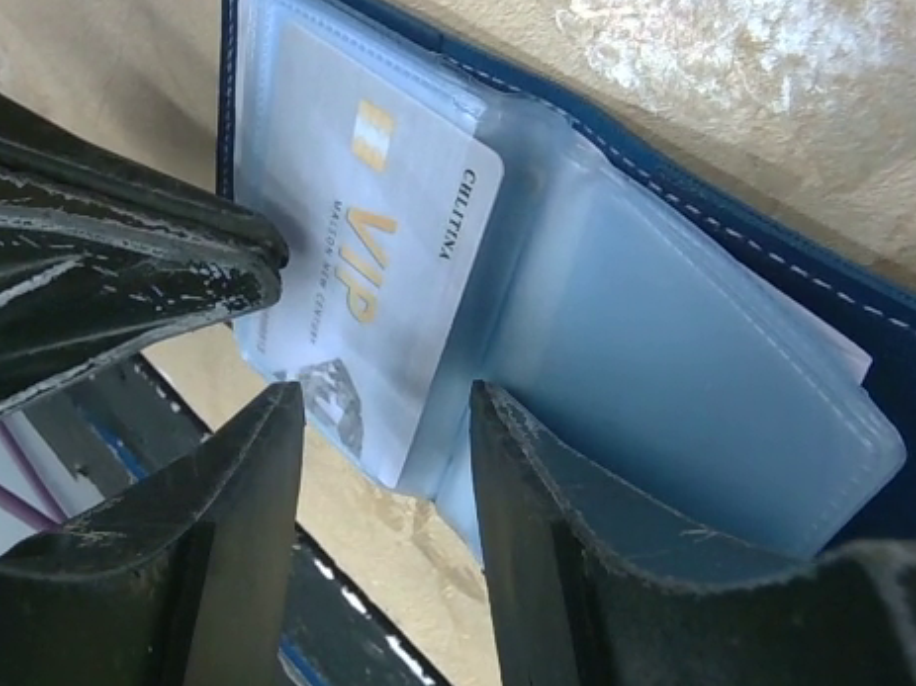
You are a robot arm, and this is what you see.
Straight-line distance, gripper fingertips to the card holder near x=657, y=343? Reply in plain English. Answer: 55 millimeters away.
